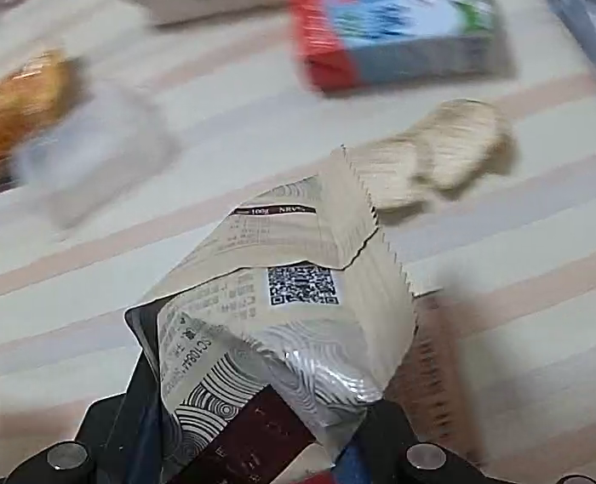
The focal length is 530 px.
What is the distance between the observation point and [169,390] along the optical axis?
95 mm

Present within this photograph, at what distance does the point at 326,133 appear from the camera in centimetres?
23.1

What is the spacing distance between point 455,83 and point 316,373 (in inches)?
7.02

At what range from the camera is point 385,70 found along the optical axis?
0.718 feet

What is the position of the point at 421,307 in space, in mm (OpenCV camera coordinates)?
(48, 26, 201)

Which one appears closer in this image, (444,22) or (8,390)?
(444,22)

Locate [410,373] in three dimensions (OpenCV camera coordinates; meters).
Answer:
(0.044, 0.050, 0.195)

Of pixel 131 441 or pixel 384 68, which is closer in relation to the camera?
pixel 131 441

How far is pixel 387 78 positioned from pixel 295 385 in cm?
17.3

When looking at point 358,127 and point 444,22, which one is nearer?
point 444,22

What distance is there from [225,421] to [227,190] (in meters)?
0.155

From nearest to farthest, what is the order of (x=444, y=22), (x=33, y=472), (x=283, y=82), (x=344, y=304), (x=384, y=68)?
(x=33, y=472) → (x=344, y=304) → (x=444, y=22) → (x=384, y=68) → (x=283, y=82)

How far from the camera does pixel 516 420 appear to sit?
0.180 meters

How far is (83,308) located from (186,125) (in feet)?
0.339

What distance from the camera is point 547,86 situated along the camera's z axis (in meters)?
0.210

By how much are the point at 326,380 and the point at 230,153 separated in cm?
17.2

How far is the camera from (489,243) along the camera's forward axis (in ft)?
0.659

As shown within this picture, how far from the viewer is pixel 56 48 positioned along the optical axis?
275mm

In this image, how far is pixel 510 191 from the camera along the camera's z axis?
0.204 meters

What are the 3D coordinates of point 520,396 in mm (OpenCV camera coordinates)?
(86, 59, 182)

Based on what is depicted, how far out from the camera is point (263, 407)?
3.52 inches

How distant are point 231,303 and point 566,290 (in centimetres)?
15.0

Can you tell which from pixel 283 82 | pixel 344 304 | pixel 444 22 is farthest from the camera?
pixel 283 82
